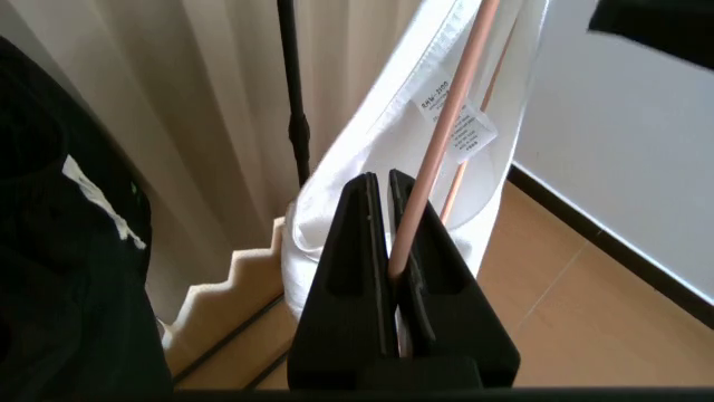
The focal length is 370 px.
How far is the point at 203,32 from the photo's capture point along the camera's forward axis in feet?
2.09

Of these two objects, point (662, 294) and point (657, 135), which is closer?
point (657, 135)

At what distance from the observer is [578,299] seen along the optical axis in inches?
50.03

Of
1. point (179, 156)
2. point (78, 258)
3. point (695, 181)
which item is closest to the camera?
point (78, 258)

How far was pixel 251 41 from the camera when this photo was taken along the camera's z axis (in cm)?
75.0

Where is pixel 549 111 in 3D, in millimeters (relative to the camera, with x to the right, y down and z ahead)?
(687, -313, 1256)

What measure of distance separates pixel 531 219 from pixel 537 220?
0.02 metres

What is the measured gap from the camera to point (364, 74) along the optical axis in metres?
1.05

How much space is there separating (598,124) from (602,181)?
0.700ft

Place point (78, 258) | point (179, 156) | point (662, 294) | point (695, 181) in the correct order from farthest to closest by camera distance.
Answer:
point (662, 294)
point (695, 181)
point (179, 156)
point (78, 258)

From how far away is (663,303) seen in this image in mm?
1258

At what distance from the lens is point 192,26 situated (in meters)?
0.61

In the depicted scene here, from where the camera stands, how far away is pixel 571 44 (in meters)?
1.09

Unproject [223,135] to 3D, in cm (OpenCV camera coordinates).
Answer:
(-29.8, -15.1, 84.0)

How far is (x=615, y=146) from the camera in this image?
1.15 metres

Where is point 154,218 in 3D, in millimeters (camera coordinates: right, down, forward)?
(-461, 40, 842)

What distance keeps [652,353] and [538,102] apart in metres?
0.91

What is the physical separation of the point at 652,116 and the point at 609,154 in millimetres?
172

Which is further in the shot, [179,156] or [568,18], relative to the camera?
[568,18]

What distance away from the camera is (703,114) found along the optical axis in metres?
0.94

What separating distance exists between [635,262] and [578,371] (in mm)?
470

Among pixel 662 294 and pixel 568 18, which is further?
pixel 662 294

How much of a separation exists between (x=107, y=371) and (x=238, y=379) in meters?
0.81
